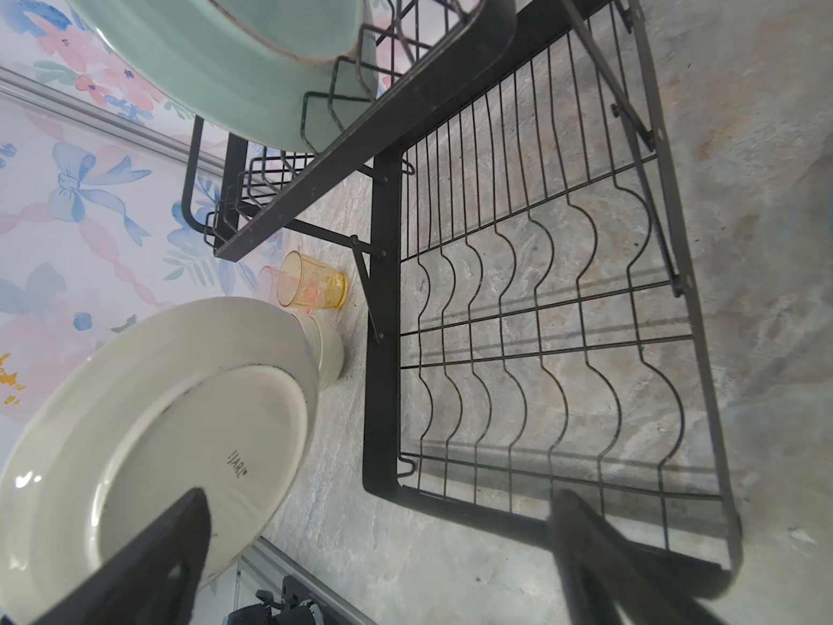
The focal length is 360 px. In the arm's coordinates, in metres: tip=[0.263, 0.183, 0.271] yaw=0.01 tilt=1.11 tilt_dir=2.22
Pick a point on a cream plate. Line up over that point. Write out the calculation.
Cream plate: pixel (187, 407)
Where the gripper would land: (659, 461)
Gap right in the picture ≈ -0.134 m
Gap up in the picture ≈ 0.032 m
Picture right, in the arm's axes = (cos(yaw), sin(yaw)) = (cos(0.01), sin(0.01)) = (1.000, 0.010)
Picture up, in the arm's axes = (-sin(yaw), cos(yaw)) = (-0.010, 1.000)
Move = gap right × picture right + gap up × picture up = -0.134 × (1.000, 0.010) + 0.032 × (-0.010, 1.000) = (-0.134, 0.031) m
Goal = tip + move = (0.263, 0.183) + (-0.134, 0.031) = (0.129, 0.214) m
Length of the move = √((-0.134)² + 0.031²) = 0.138 m
Lined up already (within 0.02 m)? 0.138 ≥ 0.02, so no
